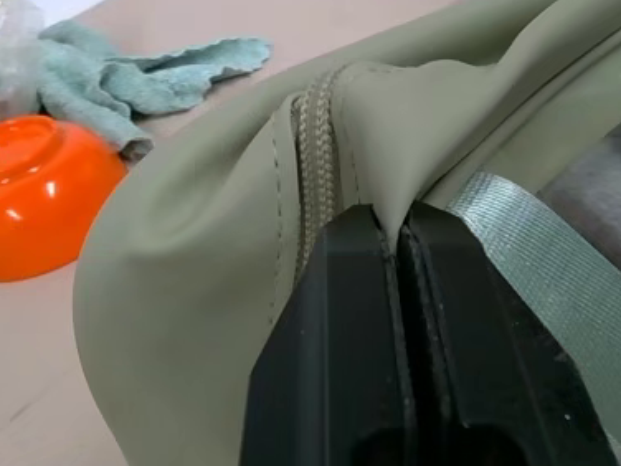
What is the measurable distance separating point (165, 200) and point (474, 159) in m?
0.06

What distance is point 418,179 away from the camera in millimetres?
91

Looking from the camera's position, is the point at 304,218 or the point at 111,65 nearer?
the point at 304,218

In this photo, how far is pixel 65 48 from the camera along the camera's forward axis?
0.45m

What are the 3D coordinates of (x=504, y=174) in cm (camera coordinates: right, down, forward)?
(3.3, -1.0, 10.9)

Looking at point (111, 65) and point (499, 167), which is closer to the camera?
point (499, 167)

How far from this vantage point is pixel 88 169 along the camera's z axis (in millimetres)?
351

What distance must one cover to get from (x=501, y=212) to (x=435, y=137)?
0.053 ft

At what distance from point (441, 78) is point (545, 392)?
0.195ft

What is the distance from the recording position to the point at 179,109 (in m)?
0.43

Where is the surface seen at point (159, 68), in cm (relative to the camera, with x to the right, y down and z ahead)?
(-10.8, -11.9, 46.7)

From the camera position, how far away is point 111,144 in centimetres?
38.3

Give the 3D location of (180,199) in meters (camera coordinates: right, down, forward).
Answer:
(-0.023, -0.006, 0.119)

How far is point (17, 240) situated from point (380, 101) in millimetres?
282

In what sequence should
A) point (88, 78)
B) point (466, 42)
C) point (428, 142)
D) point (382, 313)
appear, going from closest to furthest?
point (382, 313) → point (428, 142) → point (466, 42) → point (88, 78)

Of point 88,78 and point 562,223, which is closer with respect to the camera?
point 562,223

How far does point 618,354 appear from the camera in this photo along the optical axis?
0.341ft

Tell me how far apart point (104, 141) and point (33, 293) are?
0.323 feet

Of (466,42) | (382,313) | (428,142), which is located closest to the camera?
(382,313)

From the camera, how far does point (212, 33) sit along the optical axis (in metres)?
0.53

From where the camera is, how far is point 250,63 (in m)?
0.46

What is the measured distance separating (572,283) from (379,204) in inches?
1.36

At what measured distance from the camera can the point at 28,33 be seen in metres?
0.40
